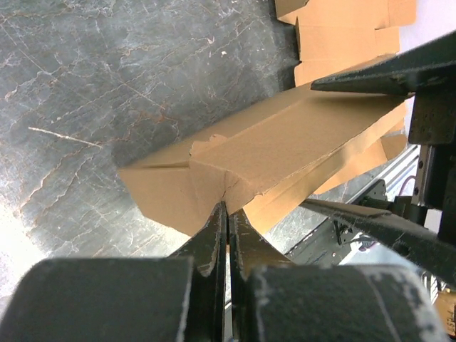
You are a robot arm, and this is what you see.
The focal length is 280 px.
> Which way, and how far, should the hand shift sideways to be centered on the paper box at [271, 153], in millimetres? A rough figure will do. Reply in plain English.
The side-to-side move that centers the gripper on the paper box at [271, 153] is 23 mm right.
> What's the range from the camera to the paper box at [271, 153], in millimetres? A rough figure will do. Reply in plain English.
The camera is separated from the paper box at [271, 153] by 146 mm.
